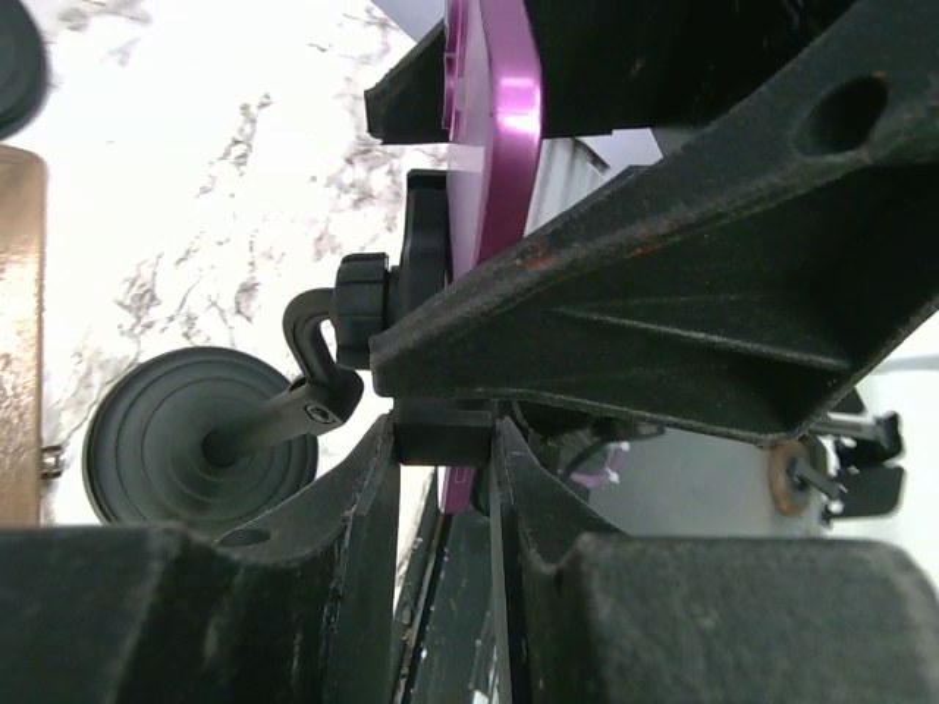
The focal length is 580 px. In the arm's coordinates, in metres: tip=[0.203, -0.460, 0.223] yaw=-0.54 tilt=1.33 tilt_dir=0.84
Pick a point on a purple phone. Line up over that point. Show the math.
Purple phone: pixel (490, 55)
Going straight down, the gripper lands at: (448, 431)
Offset right in the picture ~ -0.049 m (measured in the arm's xy plane; from this camera angle, the point appears right of the landing spot)
Offset up in the picture ~ 0.030 m
Picture right, in the arm's axes = (cos(yaw), sin(yaw)) = (cos(-0.54), sin(-0.54)) = (0.858, -0.514)
Picture up, in the arm's axes = (-sin(yaw), cos(yaw)) = (0.514, 0.858)
Move = offset right * picture right + offset up * picture up = -0.049 * (0.858, -0.514) + 0.030 * (0.514, 0.858) = (-0.027, 0.051) m
New position = tip + move = (0.203, -0.460) + (-0.027, 0.051) = (0.176, -0.409) m
Length of the move = sqrt((-0.027)**2 + 0.051**2) = 0.058 m
Lined up to begin with (within 0.02 m)? 0.058 >= 0.02, so no
